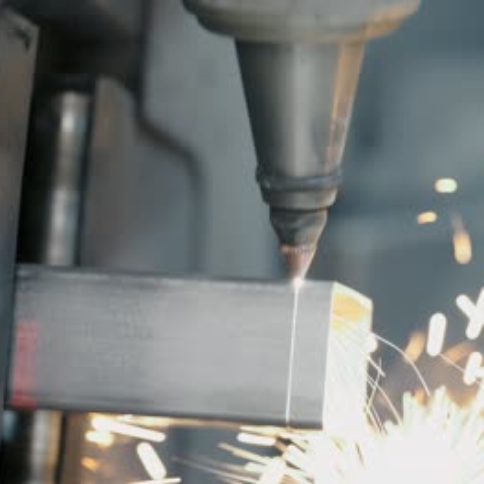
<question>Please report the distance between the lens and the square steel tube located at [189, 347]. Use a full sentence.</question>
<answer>In camera coordinates, the square steel tube located at [189, 347] has a depth of 96.1 centimetres.</answer>
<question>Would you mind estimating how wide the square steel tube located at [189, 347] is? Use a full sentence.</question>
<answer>The square steel tube located at [189, 347] measures 4.8 centimetres across.</answer>
